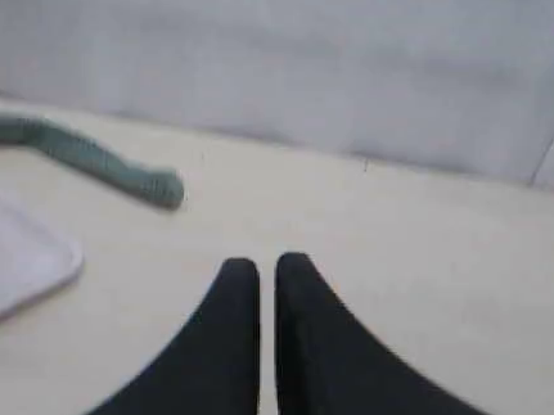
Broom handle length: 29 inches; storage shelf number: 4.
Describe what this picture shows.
A blurry view past two dark gripper fingers shows a pale tabletop with a long green object and part of a white flat item on the left, and a light grey surface behind.
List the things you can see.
A long green object, part of a white flat item, a pale tabletop, a light grey background and two dark gripper fingers.
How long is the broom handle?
The broom handle is 29 inches long.
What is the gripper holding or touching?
The gripper isn't holding anything.
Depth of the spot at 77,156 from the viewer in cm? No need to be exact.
59 centimeters.
